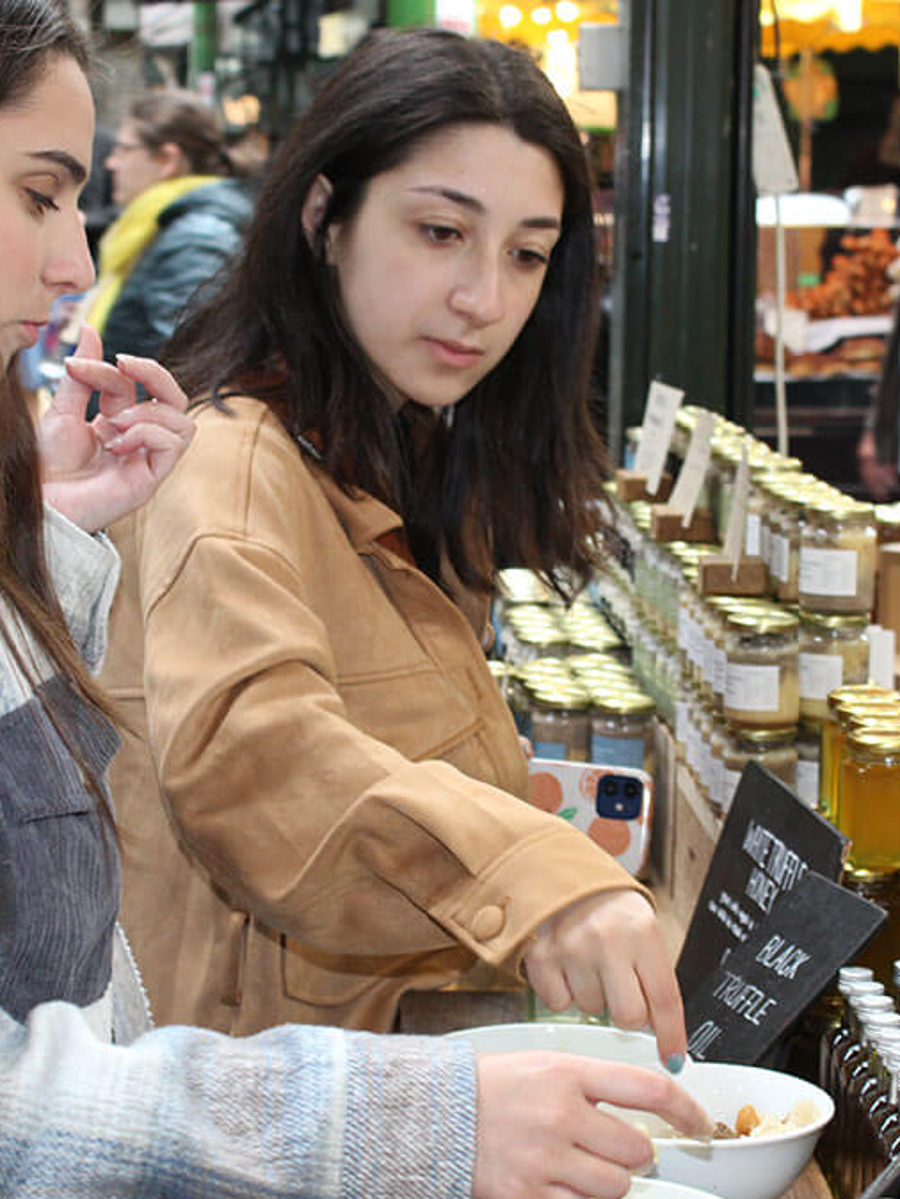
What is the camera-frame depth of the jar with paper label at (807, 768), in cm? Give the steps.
Edges: (814, 721), (812, 807)
Real span parallel to the image plane ≈ 11.2 cm
Apparent span = √((814 - 812)² + (807 - 721)²) = 86 px
Focal length ≈ 2090 px
Depth = focal length × real span / apparent span = 2090 × 11.2 / 86 = 272.2 cm
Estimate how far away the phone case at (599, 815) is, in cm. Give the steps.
Edges: (529, 798), (652, 798)
Real span parallel to the image plane ≈ 16.0 cm
Apparent span = 652 - 529 = 123 px
Depth = focal length × real span / apparent span = 2090 × 16.0 / 123 = 271.9 cm
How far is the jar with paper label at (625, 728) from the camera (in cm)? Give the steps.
Edges: (622, 687), (623, 767)
Real span parallel to the image plane ≈ 11.2 cm
Apparent span = √((623 - 622)² + (767 - 687)²) = 80 px
Depth = focal length × real span / apparent span = 2090 × 11.2 / 80 = 292.6 cm
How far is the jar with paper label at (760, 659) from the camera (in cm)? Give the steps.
Edges: (761, 605), (760, 729)
Real span parallel to the image plane ≈ 15.9 cm
Apparent span = √((761 - 760)² + (729 - 605)²) = 124 px
Depth = focal length × real span / apparent span = 2090 × 15.9 / 124 = 268.0 cm
